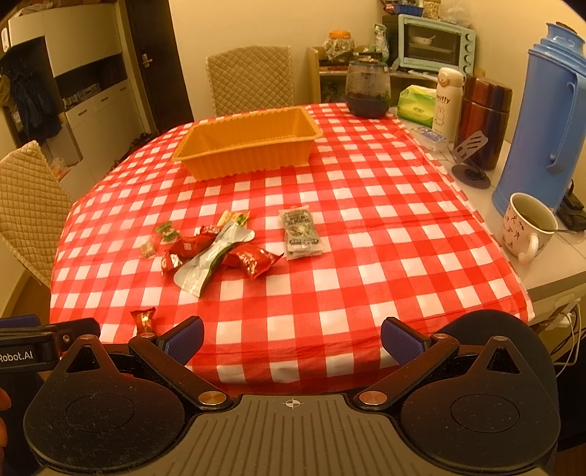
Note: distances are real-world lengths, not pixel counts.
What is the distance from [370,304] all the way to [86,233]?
53.3 centimetres

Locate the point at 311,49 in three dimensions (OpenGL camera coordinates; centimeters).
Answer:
(9.0, 96.5, -103.6)

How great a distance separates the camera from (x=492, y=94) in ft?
1.186

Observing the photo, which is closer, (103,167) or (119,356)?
(119,356)

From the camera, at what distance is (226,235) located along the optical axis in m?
0.352

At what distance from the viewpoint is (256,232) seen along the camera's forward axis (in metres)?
0.382

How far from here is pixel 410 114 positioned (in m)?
0.655

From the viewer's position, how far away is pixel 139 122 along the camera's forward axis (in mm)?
2701

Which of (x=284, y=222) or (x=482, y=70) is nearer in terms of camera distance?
(x=284, y=222)

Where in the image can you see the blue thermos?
(545,121)

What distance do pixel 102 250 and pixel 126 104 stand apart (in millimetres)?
3046

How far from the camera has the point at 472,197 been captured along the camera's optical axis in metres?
0.408

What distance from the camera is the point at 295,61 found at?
128.5 cm

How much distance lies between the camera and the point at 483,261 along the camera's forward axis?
30.6 centimetres

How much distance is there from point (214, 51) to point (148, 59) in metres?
2.039

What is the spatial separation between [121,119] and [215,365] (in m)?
3.164

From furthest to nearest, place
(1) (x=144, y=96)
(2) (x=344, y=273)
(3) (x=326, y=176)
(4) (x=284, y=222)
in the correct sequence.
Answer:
1. (1) (x=144, y=96)
2. (3) (x=326, y=176)
3. (4) (x=284, y=222)
4. (2) (x=344, y=273)

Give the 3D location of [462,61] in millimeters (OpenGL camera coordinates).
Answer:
(891, 1007, -965)

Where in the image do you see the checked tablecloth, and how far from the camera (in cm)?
[366, 227], 37.1 cm
